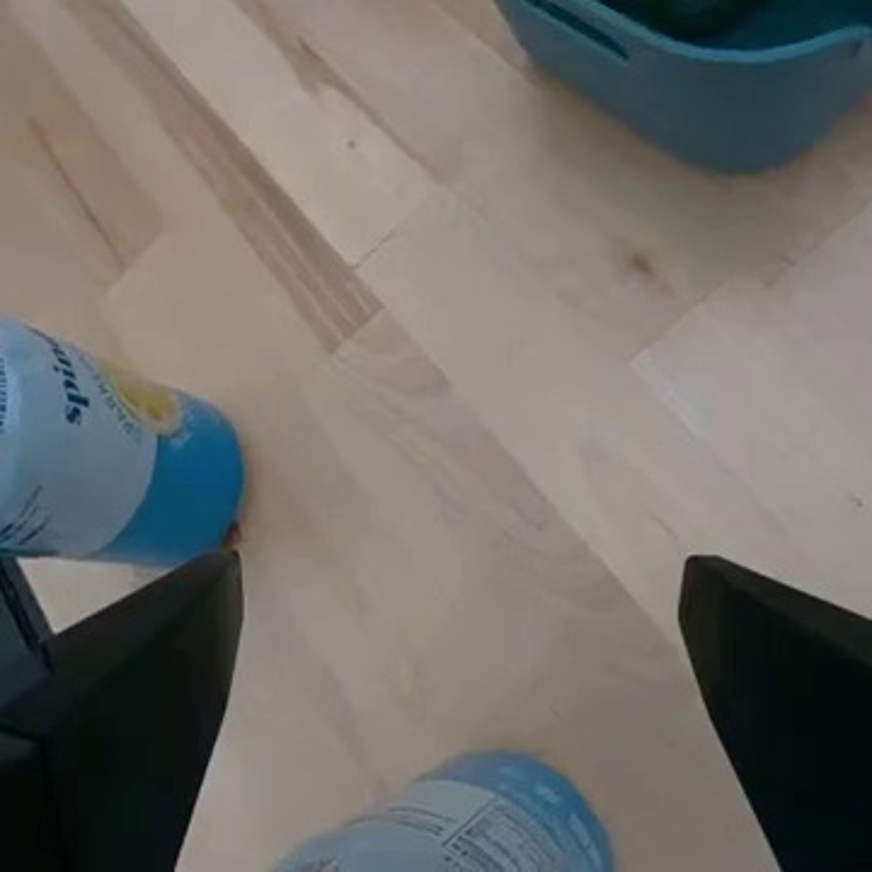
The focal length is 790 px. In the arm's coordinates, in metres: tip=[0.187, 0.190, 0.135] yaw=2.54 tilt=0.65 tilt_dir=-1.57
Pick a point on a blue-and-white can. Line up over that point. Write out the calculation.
Blue-and-white can: pixel (1, 473)
Going straight down, the gripper lands at: (615, 571)
Gap right in the image ≈ -0.131 m
Gap up in the image ≈ 0.024 m
Image right, in the arm's axes = (cos(yaw), sin(yaw)) = (cos(2.54), sin(2.54)) = (-0.824, 0.566)
Image up, in the arm's axes = (-sin(yaw), cos(yaw)) = (-0.566, -0.824)
Move = gap right × image right + gap up × image up = -0.131 × (-0.824, 0.566) + 0.024 × (-0.566, -0.824) = (0.094, -0.094) m
Target = tip + move = (0.187, 0.190) + (0.094, -0.094) = (0.281, 0.096) m
Length of the move = √(0.094² + (-0.094)²) = 0.133 m
Already lined up (within 0.02 m)? 0.133 ≥ 0.02, so no
